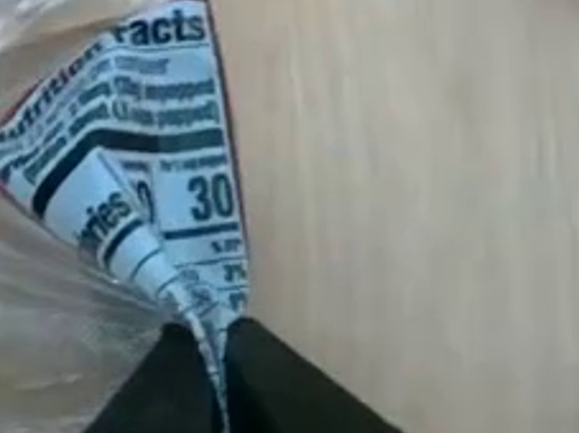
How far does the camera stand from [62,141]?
0.372ft

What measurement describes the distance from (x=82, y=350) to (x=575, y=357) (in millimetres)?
83

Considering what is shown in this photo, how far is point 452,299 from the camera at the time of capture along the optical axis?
0.15 metres

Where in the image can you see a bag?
(156,271)

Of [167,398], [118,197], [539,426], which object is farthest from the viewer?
[539,426]

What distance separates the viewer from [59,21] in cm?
12.6

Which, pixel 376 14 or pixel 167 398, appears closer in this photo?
pixel 167 398

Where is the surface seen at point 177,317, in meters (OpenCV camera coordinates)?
(-0.015, 0.013, 0.108)

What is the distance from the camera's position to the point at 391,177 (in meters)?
0.16

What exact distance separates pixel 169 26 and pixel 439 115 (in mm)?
62

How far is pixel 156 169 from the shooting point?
0.368 feet

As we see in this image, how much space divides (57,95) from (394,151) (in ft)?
0.22

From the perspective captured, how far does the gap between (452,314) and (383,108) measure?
4.0cm

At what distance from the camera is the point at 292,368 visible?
0.09m

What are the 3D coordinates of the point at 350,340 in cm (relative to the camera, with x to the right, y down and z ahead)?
(1.0, 2.2, 15.0)

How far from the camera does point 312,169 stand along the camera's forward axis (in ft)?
0.52

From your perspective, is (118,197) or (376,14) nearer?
(118,197)

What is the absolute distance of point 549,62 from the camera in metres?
0.16
